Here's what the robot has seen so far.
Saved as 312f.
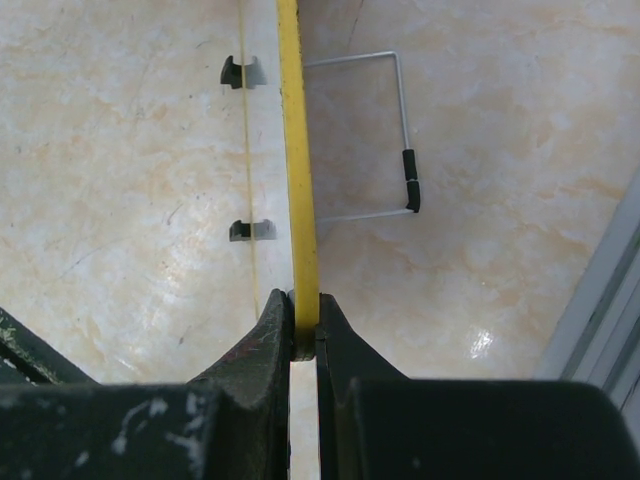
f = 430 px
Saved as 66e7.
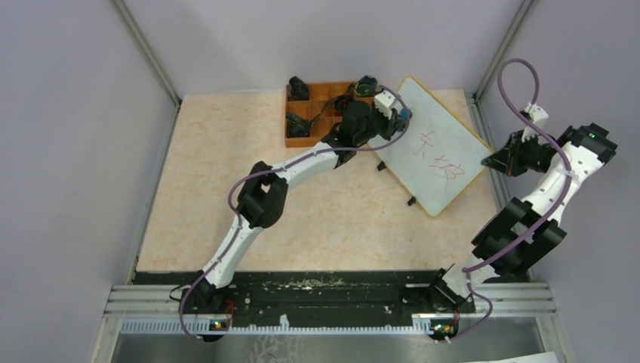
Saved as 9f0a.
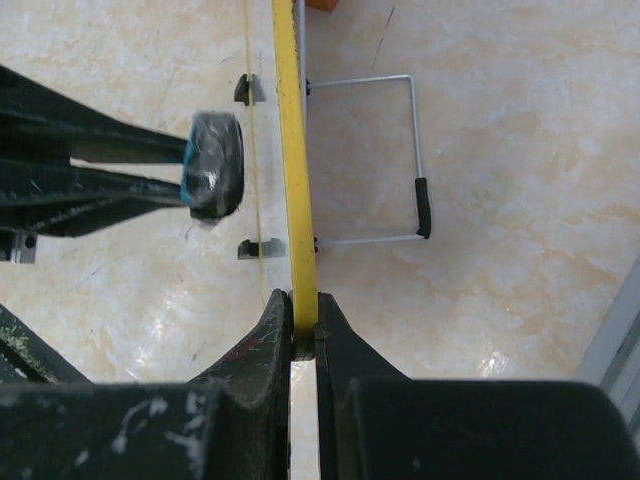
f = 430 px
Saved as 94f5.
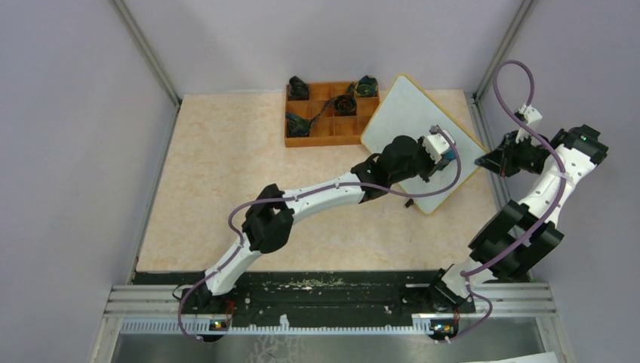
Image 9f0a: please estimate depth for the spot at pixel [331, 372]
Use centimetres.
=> Around 8 cm.
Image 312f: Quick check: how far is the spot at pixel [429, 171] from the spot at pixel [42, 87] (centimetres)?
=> Around 47 cm.
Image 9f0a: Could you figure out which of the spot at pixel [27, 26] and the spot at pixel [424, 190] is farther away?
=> The spot at pixel [27, 26].
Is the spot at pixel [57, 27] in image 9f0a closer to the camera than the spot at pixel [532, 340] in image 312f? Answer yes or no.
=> No.
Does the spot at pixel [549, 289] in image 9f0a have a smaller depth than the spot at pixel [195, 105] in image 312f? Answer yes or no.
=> Yes.
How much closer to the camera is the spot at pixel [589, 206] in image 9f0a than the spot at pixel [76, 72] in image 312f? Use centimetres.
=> 17 cm.
